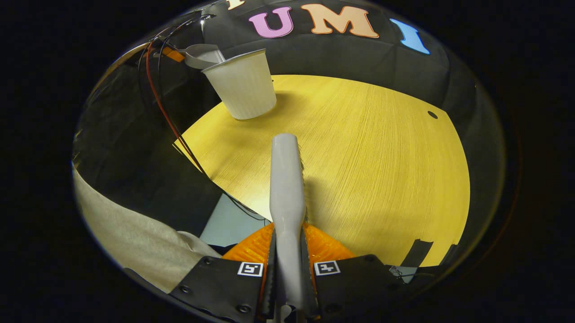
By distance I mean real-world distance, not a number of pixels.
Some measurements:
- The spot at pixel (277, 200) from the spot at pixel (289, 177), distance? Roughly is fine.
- 24 mm.
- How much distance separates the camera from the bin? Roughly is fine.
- 255 mm.
